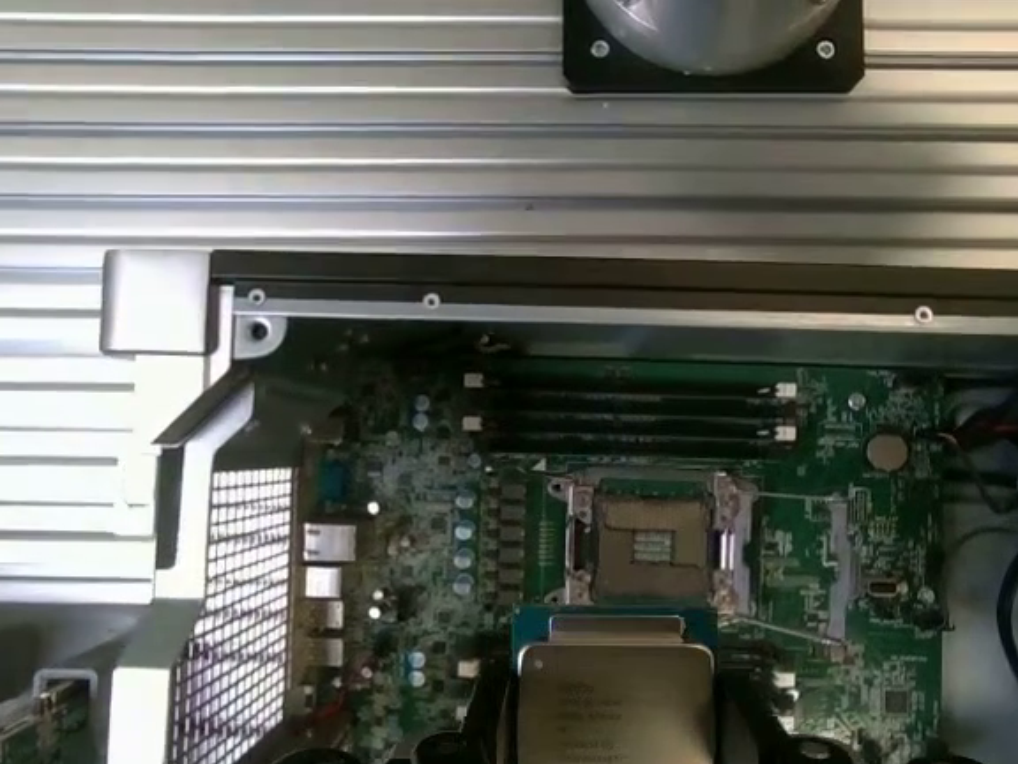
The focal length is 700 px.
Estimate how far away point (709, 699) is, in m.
0.13
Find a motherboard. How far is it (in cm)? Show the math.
Position in the image: (492, 481)
Edges: (304, 553), (941, 568)
Size in pixels = sqrt((941 - 304)**2 + (568 - 553)**2) = 637 px
Real size ~ 30.5 cm
Depth = focal length * real size / size in pixels = 700 * 30.5 / 637 = 33.5 cm
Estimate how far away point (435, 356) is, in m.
0.35
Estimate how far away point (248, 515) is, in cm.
26.0
